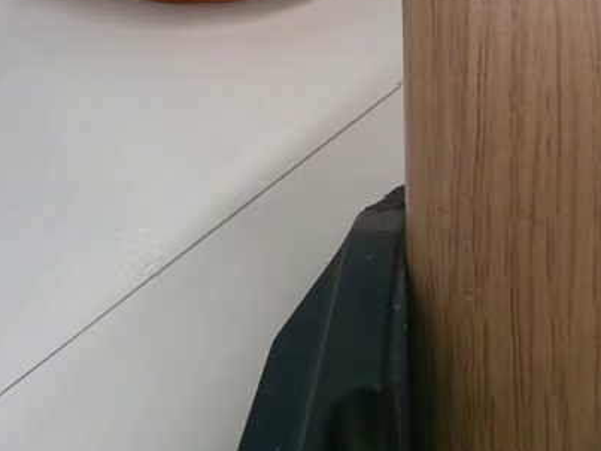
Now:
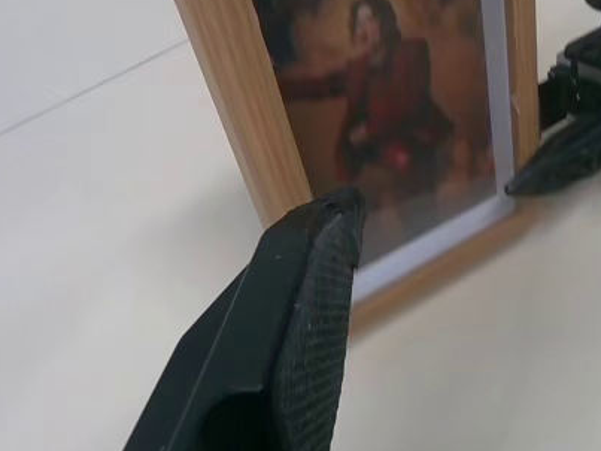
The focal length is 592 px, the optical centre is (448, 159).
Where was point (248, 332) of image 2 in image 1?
on the gripper
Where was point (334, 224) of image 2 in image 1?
on the gripper
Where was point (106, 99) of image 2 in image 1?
out of view
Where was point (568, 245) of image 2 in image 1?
out of view
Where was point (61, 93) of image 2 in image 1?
out of view
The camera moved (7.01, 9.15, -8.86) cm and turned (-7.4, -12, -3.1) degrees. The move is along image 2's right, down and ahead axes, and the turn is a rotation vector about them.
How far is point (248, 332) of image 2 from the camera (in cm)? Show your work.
In image 1: it moves with the camera, so can't triangulate
Depth ≈ 6.3 cm
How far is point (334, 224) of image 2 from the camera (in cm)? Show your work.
In image 1: it moves with the camera, so can't triangulate
Depth ≈ 8.6 cm
